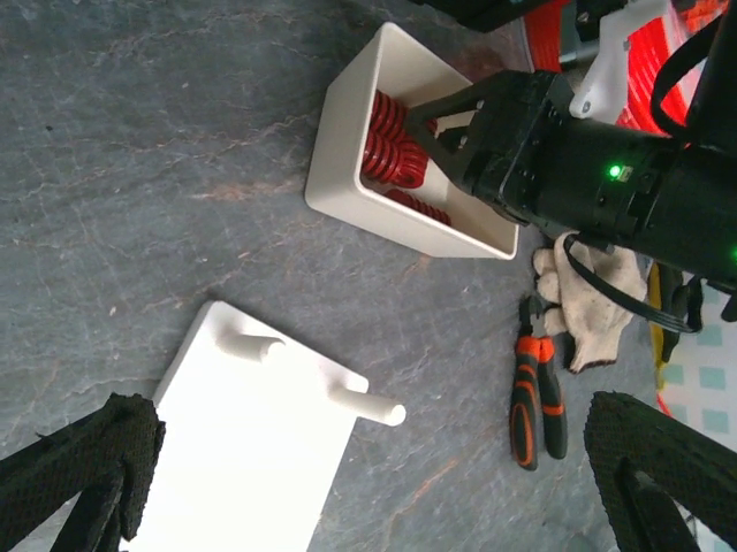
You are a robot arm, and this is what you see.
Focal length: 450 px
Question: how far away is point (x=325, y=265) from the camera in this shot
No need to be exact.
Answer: approx. 0.31 m

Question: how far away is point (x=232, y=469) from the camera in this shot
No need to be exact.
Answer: approx. 0.25 m

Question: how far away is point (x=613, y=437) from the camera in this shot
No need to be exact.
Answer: approx. 0.08 m

